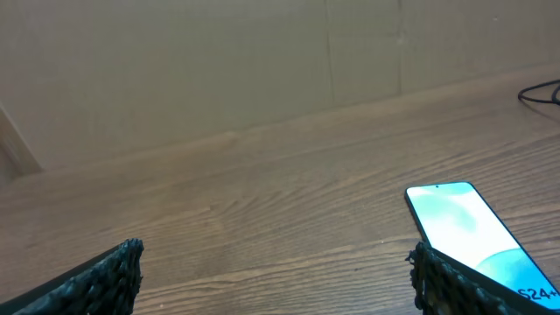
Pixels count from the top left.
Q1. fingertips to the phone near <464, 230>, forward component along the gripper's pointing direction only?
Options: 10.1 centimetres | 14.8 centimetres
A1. 14.8 centimetres

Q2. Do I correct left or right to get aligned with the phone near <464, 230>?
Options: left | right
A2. right

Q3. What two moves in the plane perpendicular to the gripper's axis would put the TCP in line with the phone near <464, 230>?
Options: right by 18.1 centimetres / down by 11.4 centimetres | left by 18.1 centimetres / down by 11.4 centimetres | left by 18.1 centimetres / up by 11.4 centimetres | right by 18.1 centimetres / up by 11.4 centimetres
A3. right by 18.1 centimetres / down by 11.4 centimetres

